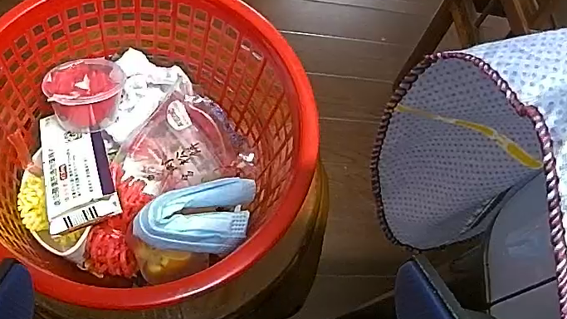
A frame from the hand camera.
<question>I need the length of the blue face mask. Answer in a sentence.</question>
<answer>The actual length of the blue face mask is close to 6.2 centimeters.</answer>
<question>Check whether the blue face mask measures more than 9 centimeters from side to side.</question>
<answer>no</answer>
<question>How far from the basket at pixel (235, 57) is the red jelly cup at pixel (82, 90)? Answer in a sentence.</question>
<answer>The direct distance between the red jelly cup at pixel (82, 90) and the basket at pixel (235, 57) works out to 10.3 centimeters.</answer>
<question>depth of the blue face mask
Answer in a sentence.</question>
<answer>Relative to the camera, the blue face mask sits at a depth of 27.3 centimeters.</answer>
